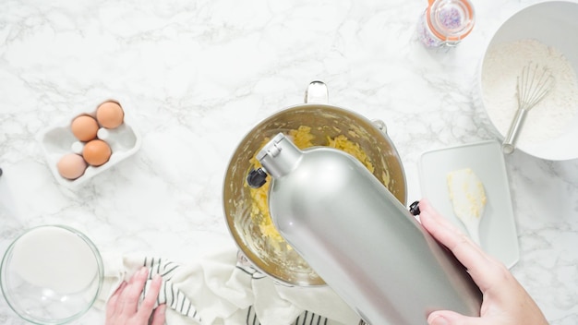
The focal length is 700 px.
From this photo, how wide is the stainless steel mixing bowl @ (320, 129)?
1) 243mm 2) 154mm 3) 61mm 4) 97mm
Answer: 1) 243mm
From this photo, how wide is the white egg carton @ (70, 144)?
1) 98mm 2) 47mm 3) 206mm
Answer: 1) 98mm
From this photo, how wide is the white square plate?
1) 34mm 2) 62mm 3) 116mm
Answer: 3) 116mm
